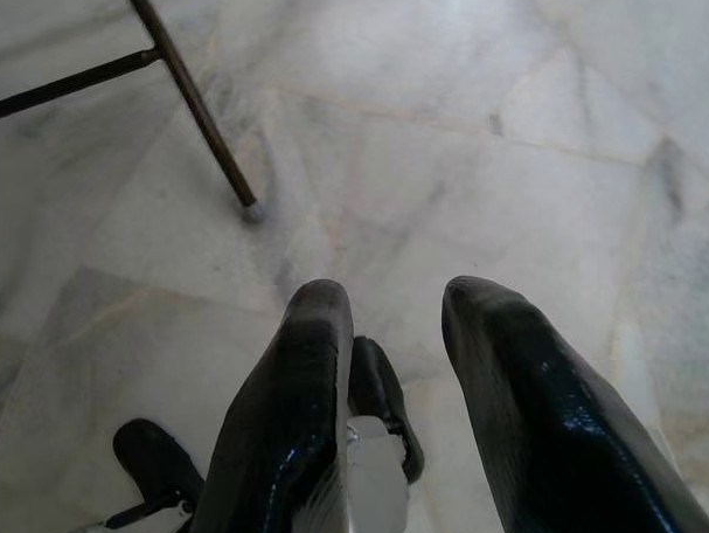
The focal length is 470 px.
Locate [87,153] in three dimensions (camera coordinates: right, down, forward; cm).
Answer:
(-43.0, -18.1, 74.3)

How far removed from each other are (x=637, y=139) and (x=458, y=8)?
1.066ft

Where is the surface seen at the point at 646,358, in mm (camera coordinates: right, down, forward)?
(396, 124, 641)

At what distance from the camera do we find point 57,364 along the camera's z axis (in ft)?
2.21

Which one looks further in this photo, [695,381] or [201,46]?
[201,46]

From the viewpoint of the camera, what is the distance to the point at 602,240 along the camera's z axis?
65.9 cm

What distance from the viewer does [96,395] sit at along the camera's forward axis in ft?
2.18

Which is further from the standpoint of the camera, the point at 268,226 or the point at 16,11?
the point at 16,11

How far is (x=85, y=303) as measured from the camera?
0.69 metres

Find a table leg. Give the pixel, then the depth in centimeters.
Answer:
[196, 103], 57.7 centimeters

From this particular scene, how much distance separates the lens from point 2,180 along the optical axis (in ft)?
2.56

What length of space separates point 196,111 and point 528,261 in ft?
1.59

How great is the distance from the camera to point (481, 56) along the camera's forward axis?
0.70m

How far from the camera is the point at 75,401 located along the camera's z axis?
0.67m

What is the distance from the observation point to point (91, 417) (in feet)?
2.17

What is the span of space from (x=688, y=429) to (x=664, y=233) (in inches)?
10.41

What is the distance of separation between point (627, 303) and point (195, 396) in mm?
614

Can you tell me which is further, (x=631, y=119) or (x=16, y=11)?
(x=16, y=11)
